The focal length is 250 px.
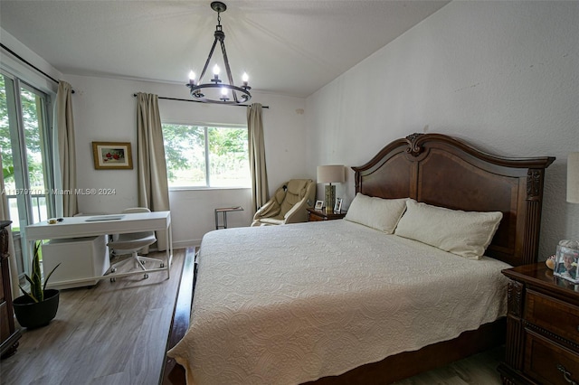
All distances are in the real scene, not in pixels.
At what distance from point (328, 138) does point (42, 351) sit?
12.5 feet

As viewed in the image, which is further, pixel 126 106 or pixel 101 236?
pixel 126 106

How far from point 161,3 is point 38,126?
2457 millimetres

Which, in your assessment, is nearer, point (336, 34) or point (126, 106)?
point (336, 34)

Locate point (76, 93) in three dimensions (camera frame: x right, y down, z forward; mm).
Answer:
(-3002, -1396, 3477)

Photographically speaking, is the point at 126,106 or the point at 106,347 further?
the point at 126,106

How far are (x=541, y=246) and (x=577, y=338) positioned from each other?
0.67 meters

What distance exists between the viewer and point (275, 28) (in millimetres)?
2383

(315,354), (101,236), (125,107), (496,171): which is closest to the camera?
(315,354)

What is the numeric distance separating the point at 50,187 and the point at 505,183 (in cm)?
481

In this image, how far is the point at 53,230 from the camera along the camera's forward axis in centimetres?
239

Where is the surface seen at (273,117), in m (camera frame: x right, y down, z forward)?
(-0.29, -1.37, 4.48)

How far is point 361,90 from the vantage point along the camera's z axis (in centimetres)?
316

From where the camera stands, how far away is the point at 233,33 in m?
2.49

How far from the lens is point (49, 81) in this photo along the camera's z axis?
3.12 metres

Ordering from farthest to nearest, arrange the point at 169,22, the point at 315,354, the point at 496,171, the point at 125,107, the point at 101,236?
the point at 125,107, the point at 101,236, the point at 169,22, the point at 496,171, the point at 315,354

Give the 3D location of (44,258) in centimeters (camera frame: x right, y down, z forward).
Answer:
(-246, 67, 248)

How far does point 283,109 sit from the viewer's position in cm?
455

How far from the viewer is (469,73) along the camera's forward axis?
1.95m

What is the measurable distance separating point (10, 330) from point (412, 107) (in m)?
3.70

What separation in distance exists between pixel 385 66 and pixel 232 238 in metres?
2.46

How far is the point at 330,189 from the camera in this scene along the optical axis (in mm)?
3406

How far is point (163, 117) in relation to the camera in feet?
12.8
